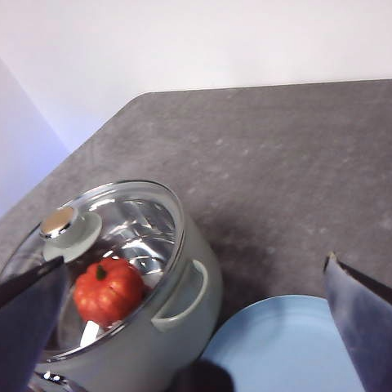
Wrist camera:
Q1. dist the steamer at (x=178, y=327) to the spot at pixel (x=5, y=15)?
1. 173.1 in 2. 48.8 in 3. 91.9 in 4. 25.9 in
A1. 2

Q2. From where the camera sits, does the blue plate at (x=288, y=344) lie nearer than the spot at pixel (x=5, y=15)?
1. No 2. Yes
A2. 2

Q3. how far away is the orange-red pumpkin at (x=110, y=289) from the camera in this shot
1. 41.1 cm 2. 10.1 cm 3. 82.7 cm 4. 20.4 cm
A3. 1

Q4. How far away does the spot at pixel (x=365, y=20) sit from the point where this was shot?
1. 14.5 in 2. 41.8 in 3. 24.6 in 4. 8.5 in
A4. 3

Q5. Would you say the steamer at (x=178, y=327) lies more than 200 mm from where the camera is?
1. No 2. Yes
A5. 2

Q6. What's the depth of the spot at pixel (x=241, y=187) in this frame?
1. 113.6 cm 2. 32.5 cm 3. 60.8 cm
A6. 3

